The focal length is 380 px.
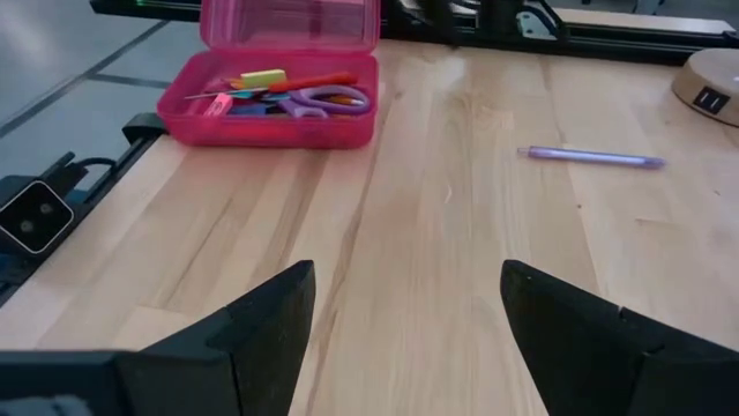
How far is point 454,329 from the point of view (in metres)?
0.253

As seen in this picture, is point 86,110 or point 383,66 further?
point 86,110

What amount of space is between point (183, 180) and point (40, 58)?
2658 mm

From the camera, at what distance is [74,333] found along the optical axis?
248mm

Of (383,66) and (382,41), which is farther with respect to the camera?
(382,41)

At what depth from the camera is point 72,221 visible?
302 mm

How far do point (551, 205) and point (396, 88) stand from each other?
23.4 cm

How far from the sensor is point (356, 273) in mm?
283

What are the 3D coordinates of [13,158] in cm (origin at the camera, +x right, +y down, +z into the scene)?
(-151.5, -21.6, 156.9)

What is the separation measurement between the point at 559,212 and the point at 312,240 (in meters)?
0.216

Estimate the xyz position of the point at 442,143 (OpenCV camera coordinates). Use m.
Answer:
(0.075, -0.069, 0.389)

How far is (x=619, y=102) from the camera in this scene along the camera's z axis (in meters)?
0.446

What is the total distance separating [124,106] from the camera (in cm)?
185.6

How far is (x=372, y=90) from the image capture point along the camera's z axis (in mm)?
400

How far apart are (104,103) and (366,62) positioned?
6.522 feet

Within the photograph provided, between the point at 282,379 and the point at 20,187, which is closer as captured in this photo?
the point at 282,379

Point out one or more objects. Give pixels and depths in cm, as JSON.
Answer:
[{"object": "case", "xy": [277, 130], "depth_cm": 36.0}]

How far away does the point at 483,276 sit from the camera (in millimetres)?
282
